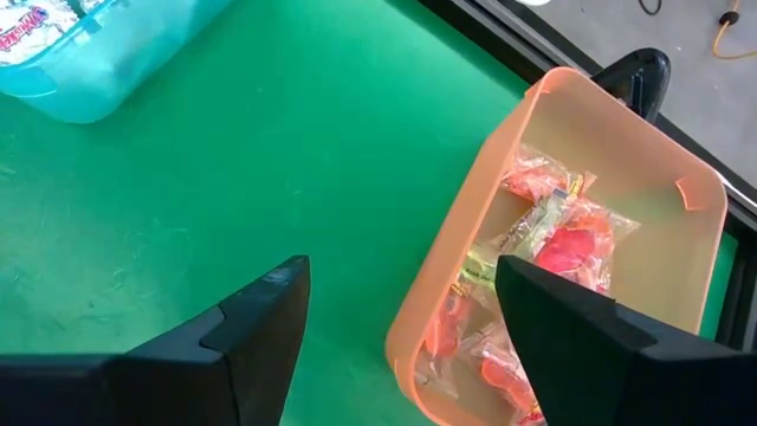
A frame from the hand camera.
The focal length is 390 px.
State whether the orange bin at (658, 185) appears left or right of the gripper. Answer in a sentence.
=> Relative to the gripper, the orange bin at (658, 185) is on the right.
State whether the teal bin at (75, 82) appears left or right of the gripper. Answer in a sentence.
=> Relative to the gripper, the teal bin at (75, 82) is on the left.
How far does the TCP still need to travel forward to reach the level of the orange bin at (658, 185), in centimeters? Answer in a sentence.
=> Projected onto the approach axis, the distance from the fingertips to the orange bin at (658, 185) comes to 13.3 cm.
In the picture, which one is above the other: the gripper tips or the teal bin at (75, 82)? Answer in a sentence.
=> The teal bin at (75, 82) appears above the gripper tips in the picture.
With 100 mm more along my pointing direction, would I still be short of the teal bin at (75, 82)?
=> No.
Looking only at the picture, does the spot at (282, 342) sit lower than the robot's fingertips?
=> Yes.
